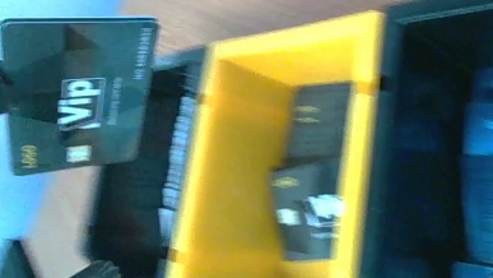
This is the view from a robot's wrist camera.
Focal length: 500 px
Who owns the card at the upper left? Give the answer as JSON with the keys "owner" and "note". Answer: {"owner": null, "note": "The photo can't show who owns the card."}
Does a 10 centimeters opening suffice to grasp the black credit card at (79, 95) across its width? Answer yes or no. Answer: Yes
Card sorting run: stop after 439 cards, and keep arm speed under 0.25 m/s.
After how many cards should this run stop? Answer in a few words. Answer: After 439 cards
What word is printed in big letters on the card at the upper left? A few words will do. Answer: The word "VIP"
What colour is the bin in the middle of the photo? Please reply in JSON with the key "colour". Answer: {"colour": "yellow"}
